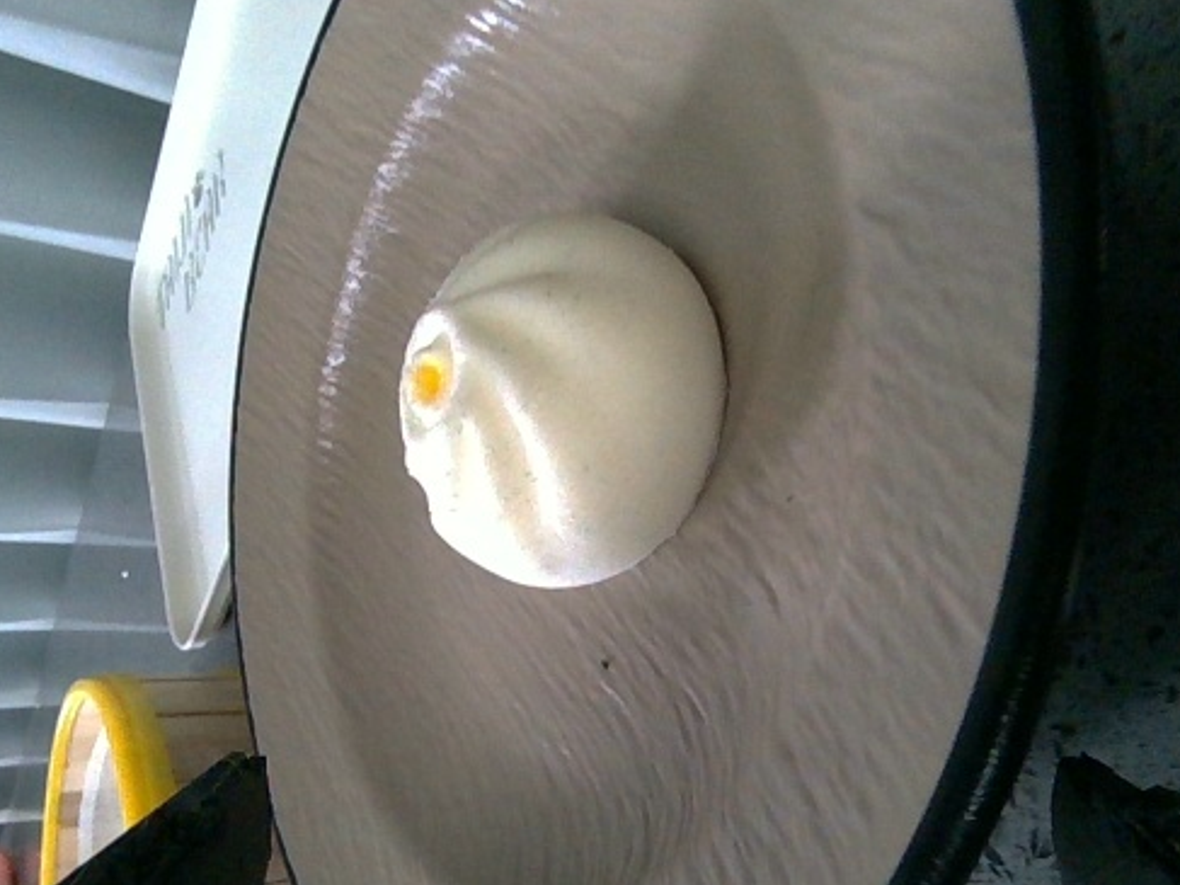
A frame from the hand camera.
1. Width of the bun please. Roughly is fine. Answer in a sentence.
Measured across, the bun comes to 5 cm.
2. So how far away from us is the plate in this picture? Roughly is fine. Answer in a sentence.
The distance between the lens and the plate is 11 cm.
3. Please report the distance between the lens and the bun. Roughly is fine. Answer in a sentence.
The depth of the bun is 13 cm.
